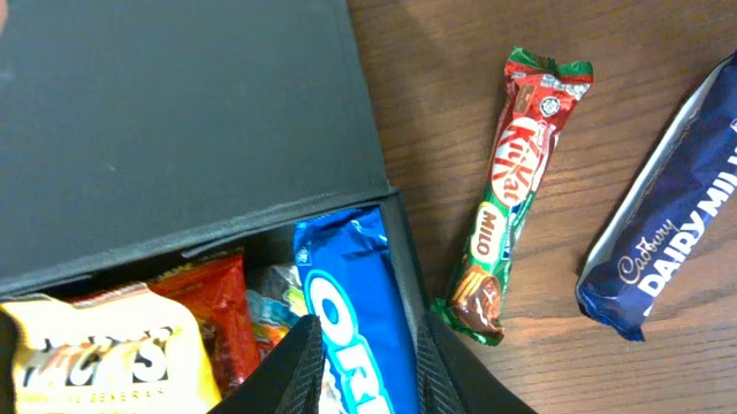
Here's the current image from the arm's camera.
To carry something from the blue packet @ (684, 184) over to the yellow snack packet @ (111, 357), which direction in the camera image does the arm travel, left or right?
Left
If this photo were printed on clear film and viewed from the back, would the blue packet @ (684, 184) be on the right or left of the yellow snack packet @ (111, 357)?
Left
